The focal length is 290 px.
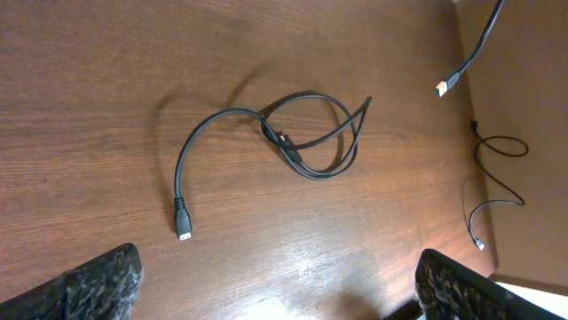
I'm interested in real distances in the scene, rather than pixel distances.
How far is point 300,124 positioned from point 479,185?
681 millimetres

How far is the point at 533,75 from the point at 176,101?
36.01 inches

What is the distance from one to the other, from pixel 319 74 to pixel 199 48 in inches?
7.89

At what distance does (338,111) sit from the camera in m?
0.48

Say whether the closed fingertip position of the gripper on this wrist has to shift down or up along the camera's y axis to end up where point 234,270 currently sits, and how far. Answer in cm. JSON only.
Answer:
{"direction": "down", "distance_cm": 9.3}

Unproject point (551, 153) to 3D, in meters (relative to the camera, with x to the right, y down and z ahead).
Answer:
(0.690, -0.019, 0.737)

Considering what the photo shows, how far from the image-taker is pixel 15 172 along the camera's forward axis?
228 mm

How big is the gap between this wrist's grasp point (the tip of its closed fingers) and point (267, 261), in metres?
0.28

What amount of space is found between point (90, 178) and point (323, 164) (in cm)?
29.9

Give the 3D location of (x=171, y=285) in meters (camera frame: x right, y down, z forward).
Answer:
(-0.114, 0.126, 0.289)

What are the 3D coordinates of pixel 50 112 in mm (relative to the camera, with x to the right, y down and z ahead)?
(-203, -42, 247)

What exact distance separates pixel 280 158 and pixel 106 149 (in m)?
0.20

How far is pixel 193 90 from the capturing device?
12.97 inches

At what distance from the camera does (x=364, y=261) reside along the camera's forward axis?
18.59 inches

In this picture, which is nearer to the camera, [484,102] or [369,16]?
[369,16]

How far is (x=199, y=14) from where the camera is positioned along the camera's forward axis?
346mm

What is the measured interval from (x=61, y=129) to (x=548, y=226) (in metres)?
1.04

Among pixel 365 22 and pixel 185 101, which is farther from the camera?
pixel 365 22

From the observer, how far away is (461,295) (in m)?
0.07

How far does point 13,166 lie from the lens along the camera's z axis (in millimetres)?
228

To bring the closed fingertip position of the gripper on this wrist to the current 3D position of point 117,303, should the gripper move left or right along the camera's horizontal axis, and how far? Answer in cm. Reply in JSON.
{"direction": "left", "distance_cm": 4.7}

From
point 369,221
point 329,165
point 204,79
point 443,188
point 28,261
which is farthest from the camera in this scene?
point 443,188

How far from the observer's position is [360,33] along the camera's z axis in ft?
1.81

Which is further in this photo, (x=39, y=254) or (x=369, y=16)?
(x=369, y=16)

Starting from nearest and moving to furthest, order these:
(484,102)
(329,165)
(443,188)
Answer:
(329,165), (443,188), (484,102)

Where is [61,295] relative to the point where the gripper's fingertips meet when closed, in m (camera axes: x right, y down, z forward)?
(-0.047, -0.005, -0.034)

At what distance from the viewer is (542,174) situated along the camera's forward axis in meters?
0.75
